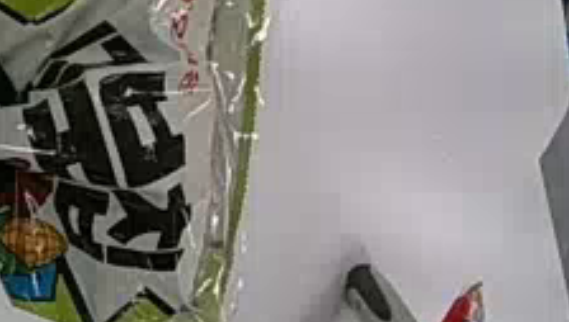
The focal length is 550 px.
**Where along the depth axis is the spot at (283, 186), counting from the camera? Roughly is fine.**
35 centimeters.

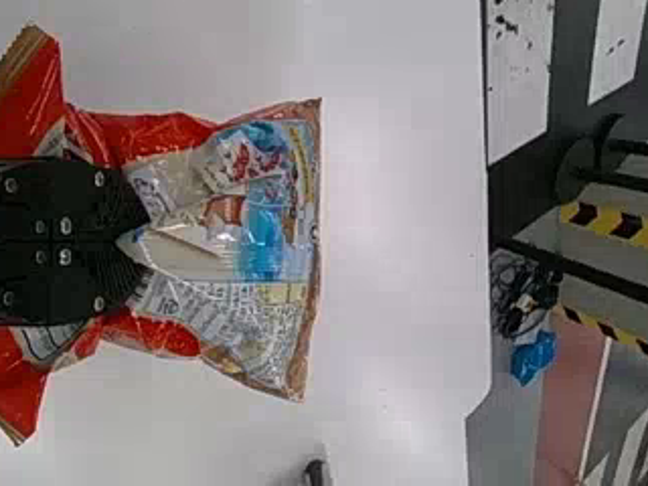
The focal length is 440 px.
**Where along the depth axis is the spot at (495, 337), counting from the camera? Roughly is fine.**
243 centimeters.

